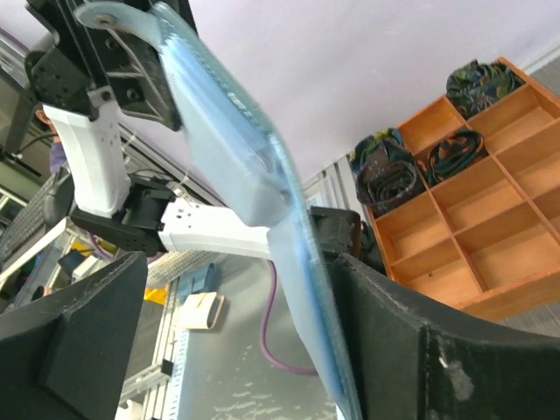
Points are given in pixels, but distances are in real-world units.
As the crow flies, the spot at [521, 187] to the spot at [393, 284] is 45.9 cm.
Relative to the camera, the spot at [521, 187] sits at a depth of 48.4 cm.
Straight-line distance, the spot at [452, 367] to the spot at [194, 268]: 89.3 cm.
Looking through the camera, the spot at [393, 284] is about 10.8 cm away.
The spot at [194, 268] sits 92.0 cm from the camera.
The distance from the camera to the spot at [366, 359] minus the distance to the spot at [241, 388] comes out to -49.0 cm.
